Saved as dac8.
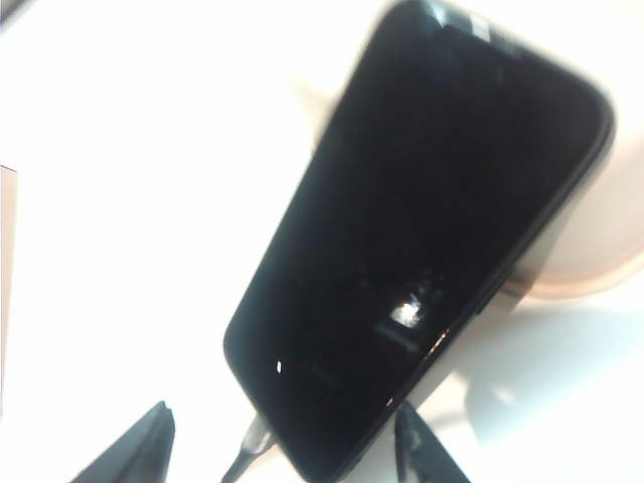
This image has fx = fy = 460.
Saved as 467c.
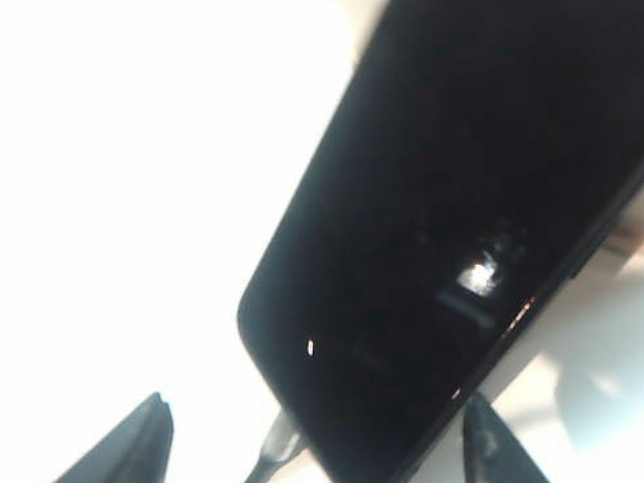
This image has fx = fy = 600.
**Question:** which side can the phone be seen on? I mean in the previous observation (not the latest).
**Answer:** Right

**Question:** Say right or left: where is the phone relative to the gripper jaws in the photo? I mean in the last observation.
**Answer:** Right

